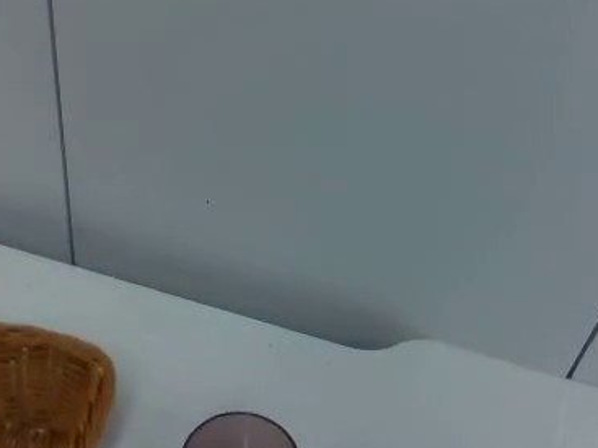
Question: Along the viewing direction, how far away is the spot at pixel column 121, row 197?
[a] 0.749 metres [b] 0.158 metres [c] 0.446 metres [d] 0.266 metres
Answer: [a]

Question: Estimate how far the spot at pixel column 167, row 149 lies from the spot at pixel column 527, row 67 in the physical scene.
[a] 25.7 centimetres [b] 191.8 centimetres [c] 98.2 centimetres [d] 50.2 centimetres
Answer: [a]

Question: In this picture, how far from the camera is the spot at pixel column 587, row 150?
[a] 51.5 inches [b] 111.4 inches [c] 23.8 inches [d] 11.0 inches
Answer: [c]

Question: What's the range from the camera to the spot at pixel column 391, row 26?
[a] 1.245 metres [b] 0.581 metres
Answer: [b]

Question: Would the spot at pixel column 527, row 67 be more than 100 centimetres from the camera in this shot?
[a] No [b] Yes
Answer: [a]

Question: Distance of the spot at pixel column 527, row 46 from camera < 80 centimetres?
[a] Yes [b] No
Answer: [a]

